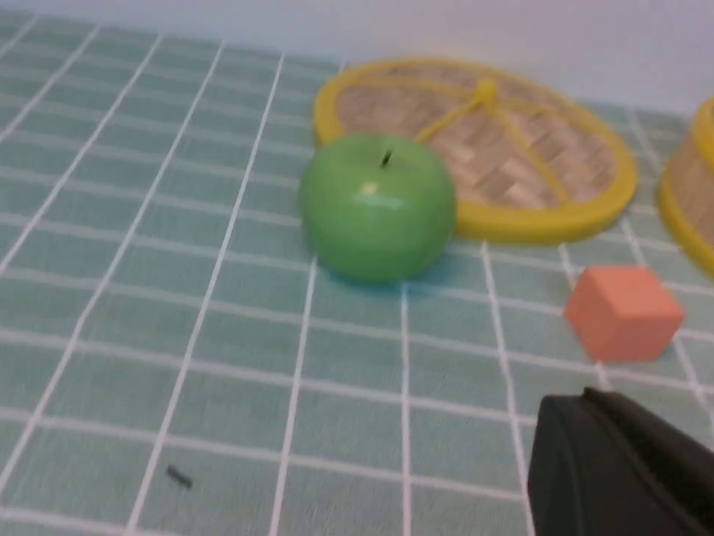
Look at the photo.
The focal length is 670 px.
If you measured straight from the glossy green apple at column 378, row 205 to the orange cube at column 623, row 313 with a ruler, what would you get?
a. 123 millimetres b. 41 millimetres c. 71 millimetres
a

Given 600 millimetres, is the glossy green apple at column 378, row 205 nearer the camera than that?
a. Yes b. No
a

Need to know the nearer one: the surface at column 149, row 461 or the surface at column 638, row 336.
a. the surface at column 149, row 461 b. the surface at column 638, row 336
a

Guess how far the orange cube at column 623, row 313 is from the lens.
a. 146 millimetres b. 68 millimetres c. 314 millimetres
c

Estimate the distance between the camera and the surface at column 250, row 207.
a. 373 millimetres b. 228 millimetres
a

Please tell me the depth of the surface at column 45, row 109 as seen from the camera.
a. 407 millimetres b. 287 millimetres
a

Give the range difference of the surface at column 253, row 124 relative to the surface at column 352, row 327.
a. 83 millimetres b. 124 millimetres
b

From the camera's point of view, is the surface at column 425, row 73 more than 190 millimetres away?
a. Yes b. No
a

